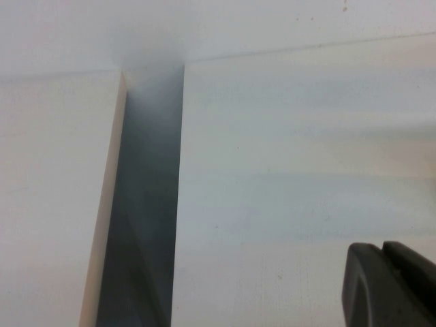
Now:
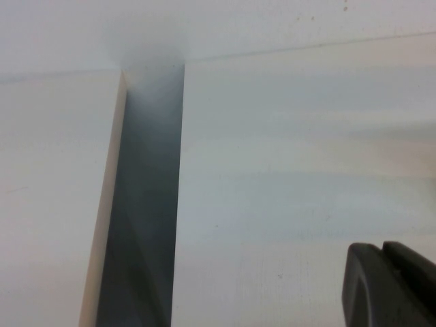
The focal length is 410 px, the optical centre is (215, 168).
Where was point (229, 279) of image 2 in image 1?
[229, 280]
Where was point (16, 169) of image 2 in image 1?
[16, 171]
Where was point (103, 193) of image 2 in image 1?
[103, 195]
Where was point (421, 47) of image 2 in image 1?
[421, 47]
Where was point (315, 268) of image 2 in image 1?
[315, 269]
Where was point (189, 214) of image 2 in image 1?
[189, 215]
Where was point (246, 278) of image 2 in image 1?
[246, 279]
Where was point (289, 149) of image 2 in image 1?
[289, 150]
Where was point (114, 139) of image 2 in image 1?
[113, 141]
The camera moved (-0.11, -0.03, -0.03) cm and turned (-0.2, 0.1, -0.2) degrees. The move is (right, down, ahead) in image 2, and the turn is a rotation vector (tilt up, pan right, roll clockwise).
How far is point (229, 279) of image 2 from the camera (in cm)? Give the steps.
Match in image 1: (229, 280)
Lens distortion: small
Without the rotation = (229, 280) rotated by (0.2, -0.1, 0.2) degrees = (228, 279)
Parallax in x = 228 - 229 = -1 px, too small to triangulate
Depth ≈ 30.3 cm
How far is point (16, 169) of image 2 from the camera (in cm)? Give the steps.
Match in image 1: (16, 171)
Lens distortion: small
Without the rotation = (16, 171) rotated by (0.2, -0.1, 0.2) degrees = (15, 169)
Parallax in x = 15 - 16 = -1 px, too small to triangulate
Depth ≈ 44.6 cm
